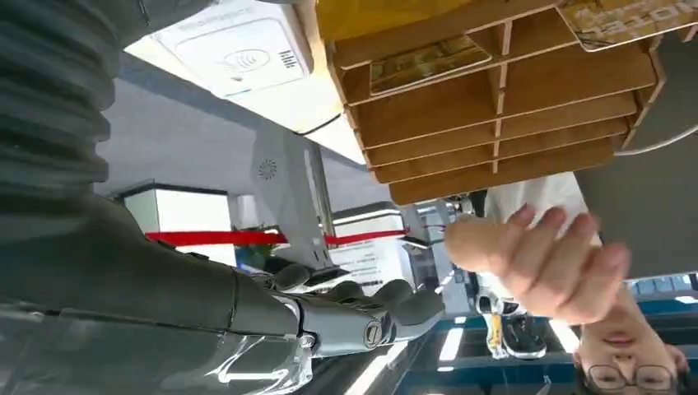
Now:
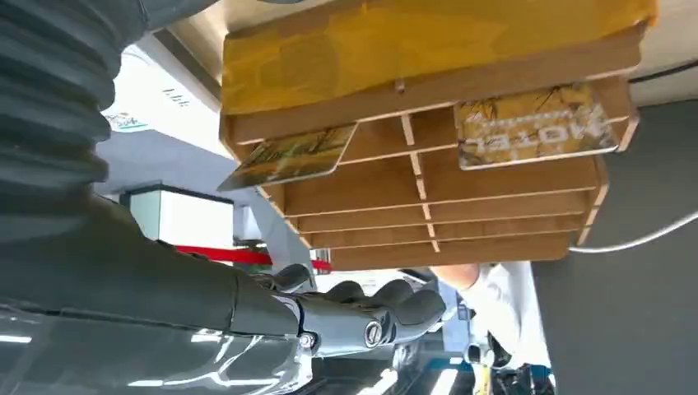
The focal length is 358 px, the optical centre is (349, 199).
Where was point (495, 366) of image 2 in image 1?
[505, 313]
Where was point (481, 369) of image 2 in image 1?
[493, 318]
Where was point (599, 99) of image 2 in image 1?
out of view
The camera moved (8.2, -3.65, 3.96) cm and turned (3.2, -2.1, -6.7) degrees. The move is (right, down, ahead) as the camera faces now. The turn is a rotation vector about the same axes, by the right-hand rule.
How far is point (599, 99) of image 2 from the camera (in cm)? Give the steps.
Same point in image 1: out of view, so can't triangulate
Depth ~ 14.9 cm
